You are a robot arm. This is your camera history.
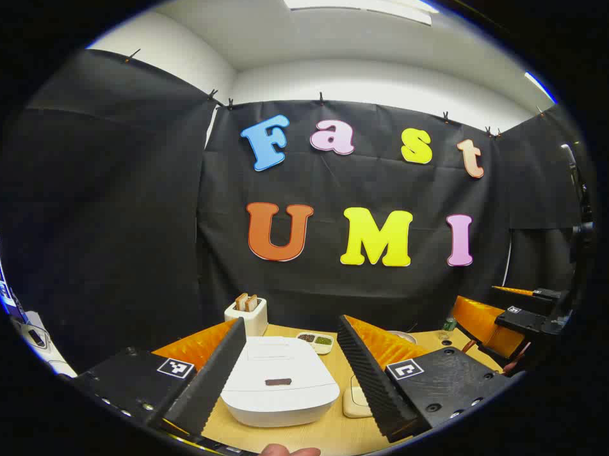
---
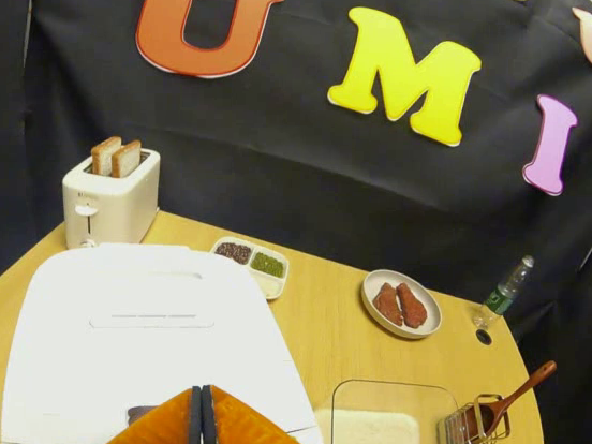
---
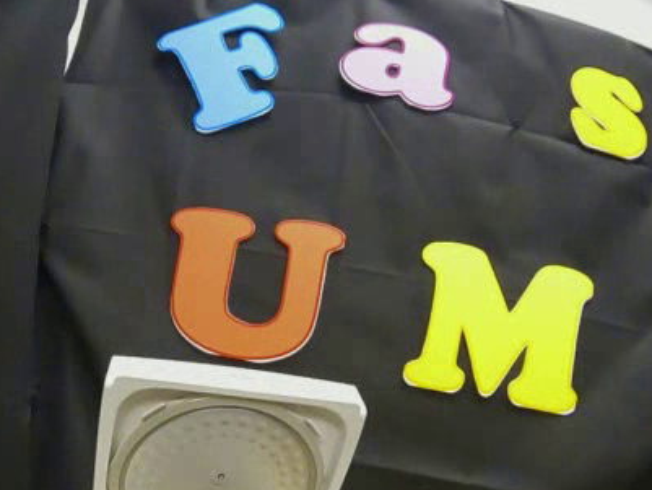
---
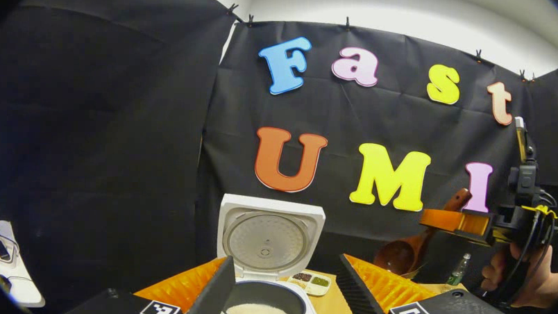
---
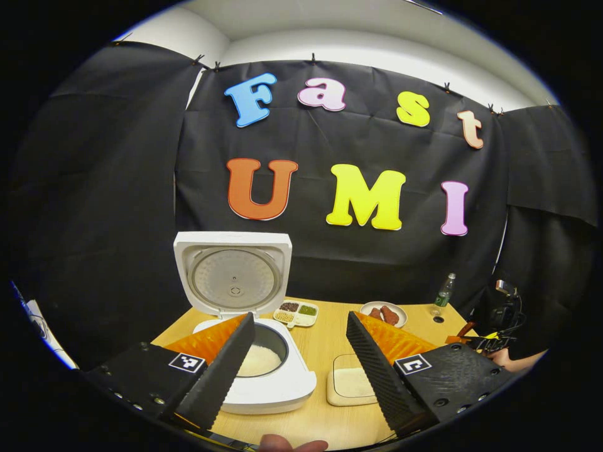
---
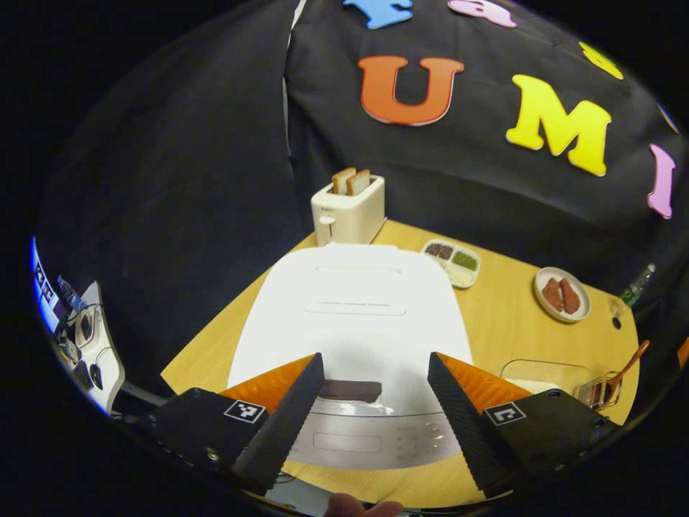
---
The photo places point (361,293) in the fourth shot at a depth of 89 millimeters.
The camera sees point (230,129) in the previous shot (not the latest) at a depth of 767 millimeters.
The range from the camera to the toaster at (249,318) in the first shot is 568 millimeters.
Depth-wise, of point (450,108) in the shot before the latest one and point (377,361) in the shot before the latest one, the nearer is point (377,361) in the shot before the latest one.
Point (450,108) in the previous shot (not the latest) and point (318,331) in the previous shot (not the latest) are 1227 millimeters apart.
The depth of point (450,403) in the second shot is 429 millimeters.
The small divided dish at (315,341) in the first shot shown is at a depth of 643 millimeters.
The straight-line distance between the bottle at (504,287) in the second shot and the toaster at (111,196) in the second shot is 764 millimeters.
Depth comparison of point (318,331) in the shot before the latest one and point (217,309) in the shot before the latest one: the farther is point (318,331) in the shot before the latest one.
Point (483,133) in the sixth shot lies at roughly 433 millimeters from the camera.
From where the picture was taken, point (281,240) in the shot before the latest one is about 358 millimeters away.
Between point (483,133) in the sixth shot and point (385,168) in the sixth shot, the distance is 309 millimeters.
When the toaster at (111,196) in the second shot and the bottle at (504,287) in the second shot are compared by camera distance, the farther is the bottle.
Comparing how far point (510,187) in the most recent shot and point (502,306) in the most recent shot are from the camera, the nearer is point (502,306) in the most recent shot.
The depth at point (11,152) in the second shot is 560 millimeters.
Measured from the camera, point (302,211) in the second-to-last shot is 812 millimeters away.
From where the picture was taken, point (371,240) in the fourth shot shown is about 801 millimeters away.
